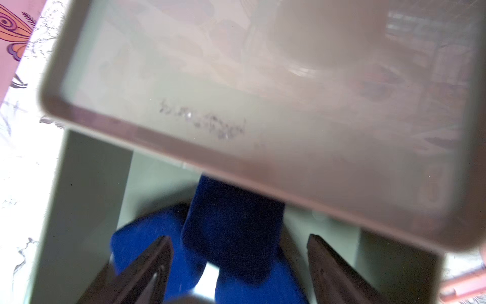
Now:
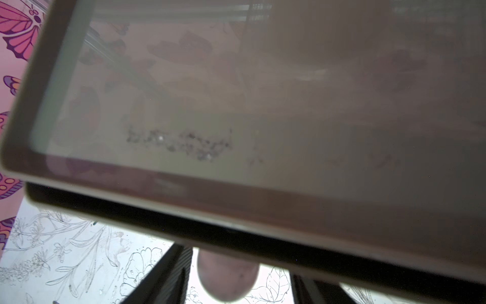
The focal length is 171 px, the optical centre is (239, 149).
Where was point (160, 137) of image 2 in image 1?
[189, 114]
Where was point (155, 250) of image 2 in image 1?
hidden
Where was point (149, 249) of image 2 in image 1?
hidden
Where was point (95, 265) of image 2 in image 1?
hidden
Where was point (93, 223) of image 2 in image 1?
hidden
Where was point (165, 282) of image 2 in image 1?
on the gripper
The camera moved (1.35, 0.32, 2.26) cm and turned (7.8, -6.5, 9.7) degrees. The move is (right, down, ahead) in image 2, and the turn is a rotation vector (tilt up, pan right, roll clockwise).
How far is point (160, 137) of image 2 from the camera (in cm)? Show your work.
Match in image 1: (189, 114)
Lens distortion: small
With the camera's turn undone = (189, 114) rotated by (-7.8, 6.5, -9.7) degrees = (207, 145)
Shift in x = 207 − 160 = 47 px
Pixels from centre = 207 − 239 = -32 px
Depth = (focal length × move right − pixels from centre × move ahead) ÷ shift = (171 × 1.35 − (-32) × 2.26) ÷ 47 = (230.85 − (-72.32)) ÷ 47 = 303.17 ÷ 47 = 6.5 cm
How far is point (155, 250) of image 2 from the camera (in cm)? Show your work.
Match in image 1: hidden, so can't triangulate
Depth by eye ≈ 27.6 cm
